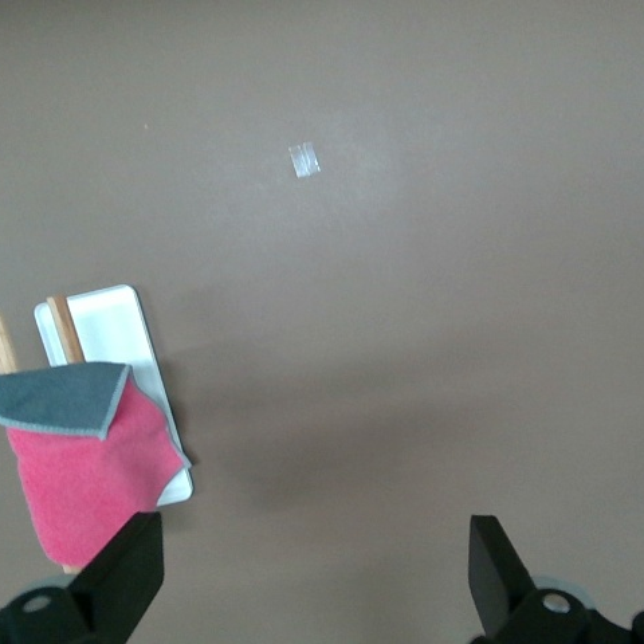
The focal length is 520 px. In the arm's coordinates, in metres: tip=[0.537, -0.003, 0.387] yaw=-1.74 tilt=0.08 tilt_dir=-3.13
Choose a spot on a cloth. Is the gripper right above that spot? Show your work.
Cloth: at (98, 456)
Spot straight below the gripper: (336, 324)
Offset right in the image ≈ -0.207 m
Offset up in the image ≈ -0.092 m
Image right, in the arm's axes = (cos(yaw), sin(yaw)) = (cos(-1.74), sin(-1.74)) = (-0.168, -0.986)
Image up, in the arm's axes = (-sin(yaw), cos(yaw)) = (0.986, -0.168)
Move = offset right × image right + offset up × image up = -0.207 × (-0.168, -0.986) + (-0.092) × (0.986, -0.168) = (-0.056, 0.220) m
Target = tip + move = (0.537, -0.003) + (-0.056, 0.220) = (0.481, 0.217) m
Distance to move = √((-0.056)² + 0.220²) = 0.227 m
Lined up (within 0.02 m)? 0.227 ≥ 0.02, so no
